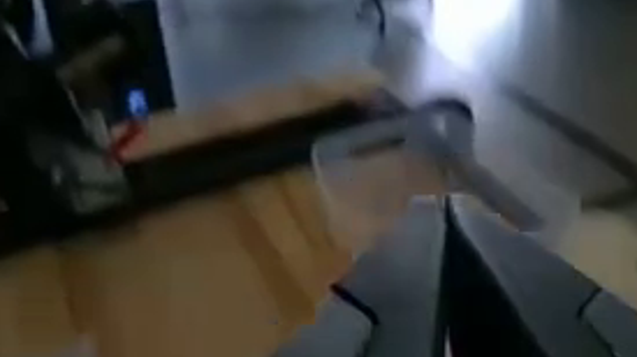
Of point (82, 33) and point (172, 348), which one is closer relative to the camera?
point (82, 33)

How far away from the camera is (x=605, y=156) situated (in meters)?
2.283

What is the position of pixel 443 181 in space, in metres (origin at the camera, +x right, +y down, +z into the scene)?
(0.117, 0.003, 0.698)

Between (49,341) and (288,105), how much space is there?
36.9cm

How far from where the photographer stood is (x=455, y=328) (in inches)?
3.71

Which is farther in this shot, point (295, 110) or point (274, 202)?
point (295, 110)

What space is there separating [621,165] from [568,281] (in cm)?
232.9

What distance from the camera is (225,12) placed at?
354.8 centimetres

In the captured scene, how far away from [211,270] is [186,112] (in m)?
0.270

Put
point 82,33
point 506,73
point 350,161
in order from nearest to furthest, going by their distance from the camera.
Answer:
1. point 82,33
2. point 350,161
3. point 506,73

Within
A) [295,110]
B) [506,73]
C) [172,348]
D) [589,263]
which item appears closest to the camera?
[589,263]

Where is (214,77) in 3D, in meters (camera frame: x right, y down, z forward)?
(-0.399, -0.396, 2.968)

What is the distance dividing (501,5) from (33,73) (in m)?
3.185

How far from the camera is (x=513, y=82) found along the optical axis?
2.741 meters

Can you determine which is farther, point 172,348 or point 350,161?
point 350,161

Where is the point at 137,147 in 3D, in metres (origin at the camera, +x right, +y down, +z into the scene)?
(-0.184, -0.034, 0.797)

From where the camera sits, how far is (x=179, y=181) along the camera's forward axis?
732 millimetres

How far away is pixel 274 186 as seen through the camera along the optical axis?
738 mm

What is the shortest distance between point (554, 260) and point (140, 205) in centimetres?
66.5

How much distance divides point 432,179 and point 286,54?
2466mm

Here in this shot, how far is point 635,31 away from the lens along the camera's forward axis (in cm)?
301.1

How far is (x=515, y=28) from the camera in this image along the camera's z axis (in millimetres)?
3153

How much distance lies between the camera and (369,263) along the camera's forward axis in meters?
0.083
